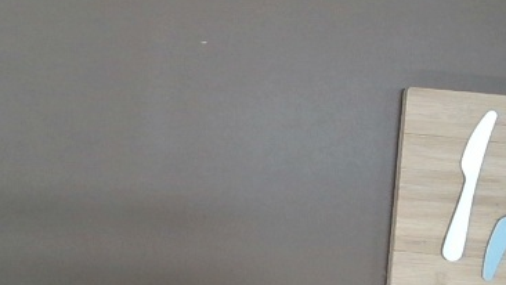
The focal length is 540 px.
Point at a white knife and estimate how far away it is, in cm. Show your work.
Position in the image: (474, 152)
Edge pixels: (448, 259), (484, 115)
Size in the image = sqrt((484 - 448)^2 + (259 - 115)^2) = 148 px
True size ≈ 16.6 cm
Distance from the camera = focal length * true size / size in the image = 540 * 16.6 / 148 = 60.6 cm
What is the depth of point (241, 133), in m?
0.599
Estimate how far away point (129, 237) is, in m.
0.597
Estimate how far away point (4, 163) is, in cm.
58.8
